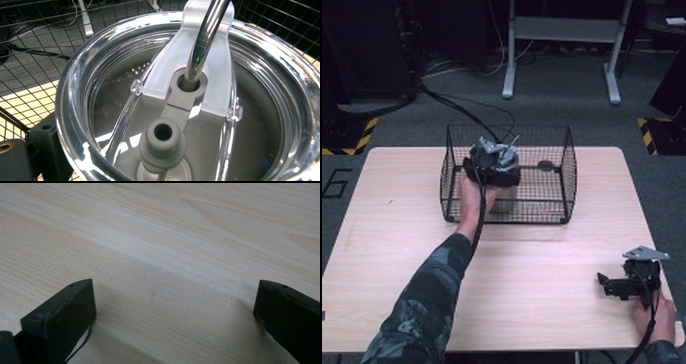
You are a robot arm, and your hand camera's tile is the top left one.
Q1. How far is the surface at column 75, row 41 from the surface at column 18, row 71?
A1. approximately 47.9cm

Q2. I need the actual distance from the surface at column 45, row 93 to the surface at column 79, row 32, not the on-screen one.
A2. approximately 144.2cm

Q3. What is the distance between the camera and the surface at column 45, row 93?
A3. approximately 27.3cm

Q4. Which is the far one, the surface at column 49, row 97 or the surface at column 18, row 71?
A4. the surface at column 18, row 71

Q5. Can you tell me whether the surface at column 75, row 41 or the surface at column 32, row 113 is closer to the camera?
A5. the surface at column 32, row 113

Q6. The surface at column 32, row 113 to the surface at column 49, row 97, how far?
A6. approximately 3.4cm

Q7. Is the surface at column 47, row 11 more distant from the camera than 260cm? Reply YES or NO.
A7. NO

